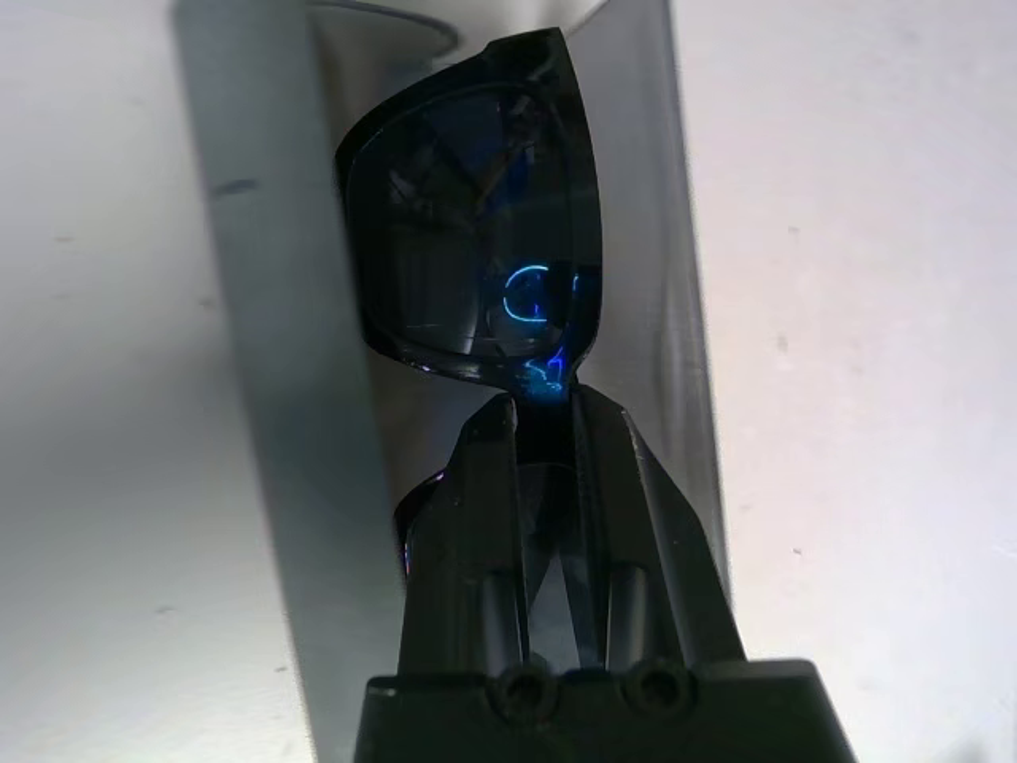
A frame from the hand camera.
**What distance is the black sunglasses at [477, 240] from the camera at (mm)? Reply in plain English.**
The camera is separated from the black sunglasses at [477, 240] by 122 mm.

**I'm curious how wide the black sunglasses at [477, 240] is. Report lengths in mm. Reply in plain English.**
The black sunglasses at [477, 240] measures 50 mm across.

